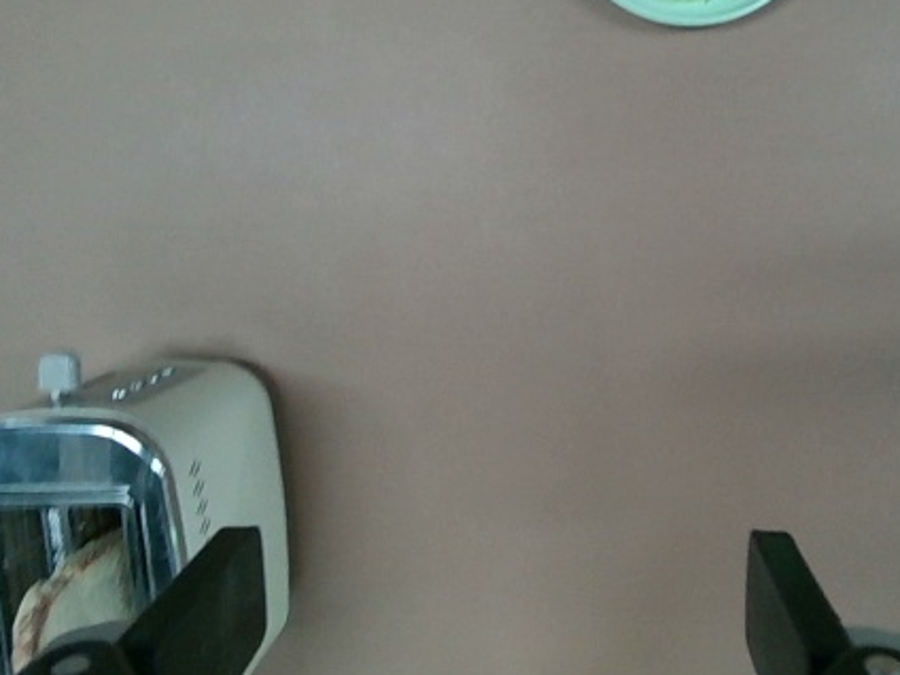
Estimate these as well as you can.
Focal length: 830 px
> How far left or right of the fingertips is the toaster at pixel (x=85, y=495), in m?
Left 0.282 metres
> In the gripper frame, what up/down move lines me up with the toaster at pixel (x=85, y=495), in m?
Down 0.107 metres
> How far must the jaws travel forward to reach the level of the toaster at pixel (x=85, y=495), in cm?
33.3 centimetres
